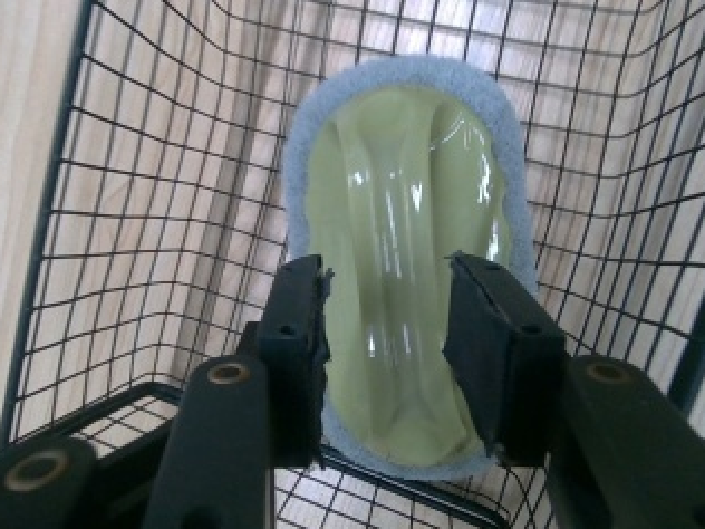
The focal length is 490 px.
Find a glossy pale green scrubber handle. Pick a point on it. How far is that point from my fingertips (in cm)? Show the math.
Where the fingertips would meet: at (378, 300), depth ≈ 11.4 cm
Glossy pale green scrubber handle: at (407, 181), depth ≈ 13.0 cm
Ahead = object depth - fingertip depth = 13.0 - 11.4 = 1.6 cm
Right of the fingertips ≈ 0.9 cm
Down from the fingertips ≈ -3.1 cm
Straight-line distance = √(ahead² + right² + down²) = √(1.6² + 0.9² + (-3.1)²) = 3.6 cm
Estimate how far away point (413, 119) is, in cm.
13.5
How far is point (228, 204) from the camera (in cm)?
19.3
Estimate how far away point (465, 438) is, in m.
0.135
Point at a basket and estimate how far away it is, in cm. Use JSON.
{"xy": [641, 83], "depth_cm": 15.6}
